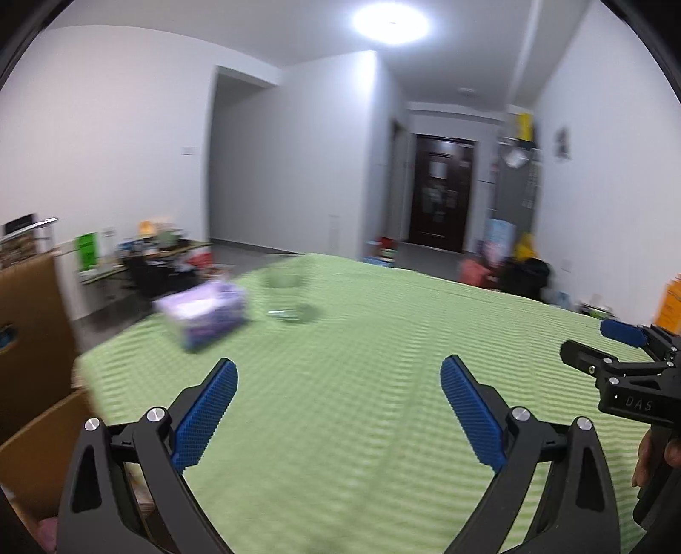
<question>what is distance between the surface at <235, 84> and the purple tissue pack at <204, 313>
Measure in m. Return JSON.</question>
<answer>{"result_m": 4.47}</answer>
<question>So how far away from us is the surface at <227, 338> in this picture in m? Return JSON.</question>
<answer>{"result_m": 0.40}</answer>
<question>Do you see a green checked tablecloth anywhere? Return JSON.</question>
<answer>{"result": true}</answer>
